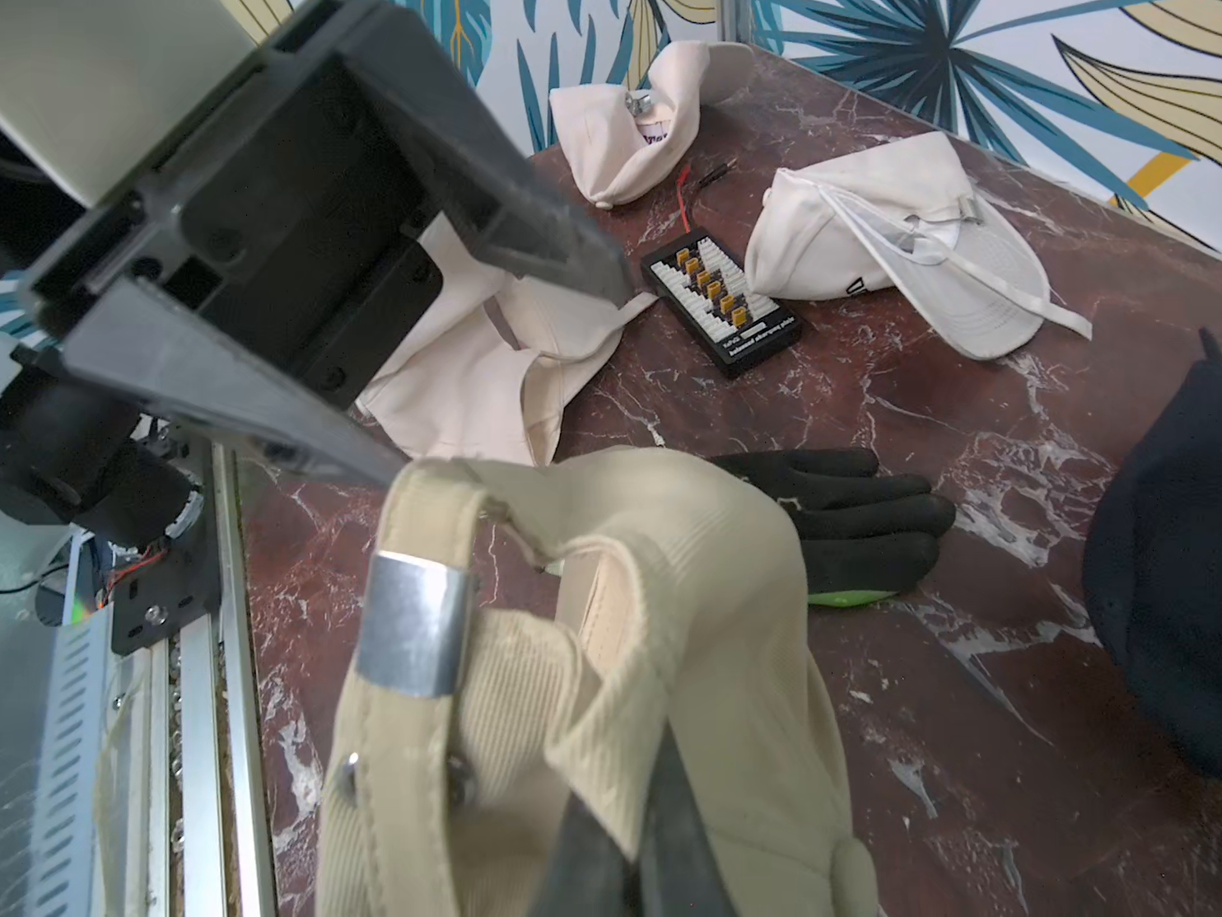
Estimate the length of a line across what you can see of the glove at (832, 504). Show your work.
Actual span ≈ 9.0 cm
Edges: (831, 449), (835, 606)
Apparent span = √((835 − 831)² + (606 − 449)²) = 157 px
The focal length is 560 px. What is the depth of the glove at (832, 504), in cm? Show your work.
Depth = focal length × actual span ÷ apparent span = 560 × 9.0 ÷ 157 = 32.1 cm
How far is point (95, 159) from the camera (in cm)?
12.0
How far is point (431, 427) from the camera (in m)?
0.419
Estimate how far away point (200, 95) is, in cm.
13.0
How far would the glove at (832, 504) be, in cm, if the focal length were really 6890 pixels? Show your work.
Depth = focal length × actual span ÷ apparent span = 6890 × 9.0 ÷ 157 = 395.0 cm
